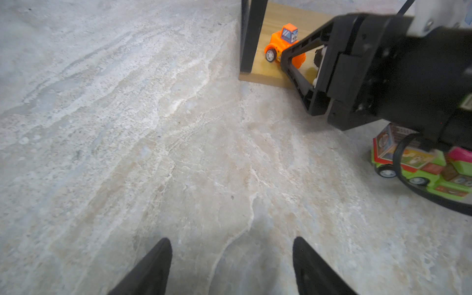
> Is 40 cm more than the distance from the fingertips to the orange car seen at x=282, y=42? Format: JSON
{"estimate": true}
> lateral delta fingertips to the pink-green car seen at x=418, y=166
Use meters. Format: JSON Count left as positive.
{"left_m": -0.147}
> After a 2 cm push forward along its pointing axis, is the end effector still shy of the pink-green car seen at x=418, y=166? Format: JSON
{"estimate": true}
